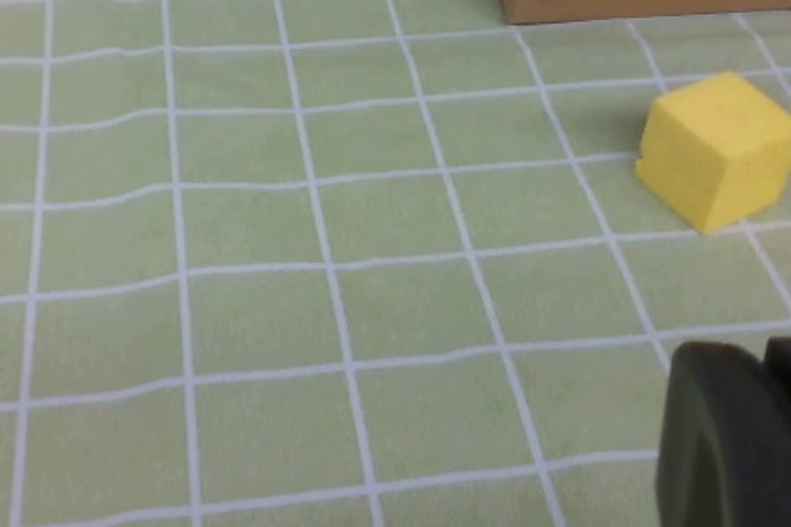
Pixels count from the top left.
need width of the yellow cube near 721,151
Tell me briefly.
5.6 cm or so.
